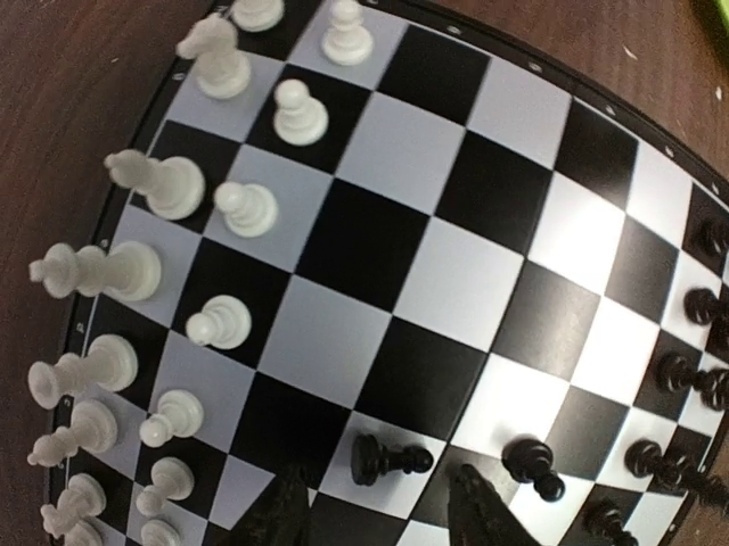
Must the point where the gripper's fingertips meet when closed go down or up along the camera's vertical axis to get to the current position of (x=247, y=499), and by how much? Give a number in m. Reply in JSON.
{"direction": "down", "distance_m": 0.020}

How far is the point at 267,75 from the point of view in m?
0.110

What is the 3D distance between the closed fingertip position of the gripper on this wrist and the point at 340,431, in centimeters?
2.4

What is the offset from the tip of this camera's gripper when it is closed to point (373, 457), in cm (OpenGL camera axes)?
(-0.2, 0.5, -0.5)

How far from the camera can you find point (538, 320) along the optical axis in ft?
0.373

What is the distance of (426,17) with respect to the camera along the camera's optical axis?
112 millimetres

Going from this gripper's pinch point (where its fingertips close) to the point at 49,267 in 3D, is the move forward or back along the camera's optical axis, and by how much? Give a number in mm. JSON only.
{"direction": "back", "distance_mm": 27}

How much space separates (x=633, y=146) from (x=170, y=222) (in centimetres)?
16.6

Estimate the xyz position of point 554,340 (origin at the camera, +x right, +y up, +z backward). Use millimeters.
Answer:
(58, -18, -114)

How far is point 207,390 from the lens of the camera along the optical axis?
0.110m

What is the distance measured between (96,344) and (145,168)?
6.1cm

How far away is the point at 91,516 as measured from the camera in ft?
0.359

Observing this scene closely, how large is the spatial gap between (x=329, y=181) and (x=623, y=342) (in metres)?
0.113

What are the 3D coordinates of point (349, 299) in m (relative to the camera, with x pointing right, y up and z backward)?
(-0.008, -0.005, -0.112)

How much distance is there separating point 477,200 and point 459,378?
0.055 meters

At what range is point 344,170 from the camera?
11.2 cm

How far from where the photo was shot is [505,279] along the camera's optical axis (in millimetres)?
113

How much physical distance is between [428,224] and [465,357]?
42 mm

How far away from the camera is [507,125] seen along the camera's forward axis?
0.113 metres

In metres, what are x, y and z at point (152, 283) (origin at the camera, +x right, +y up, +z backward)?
(-0.069, 0.000, -0.105)

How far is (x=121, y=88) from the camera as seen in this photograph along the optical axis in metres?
0.125

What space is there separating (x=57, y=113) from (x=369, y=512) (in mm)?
213
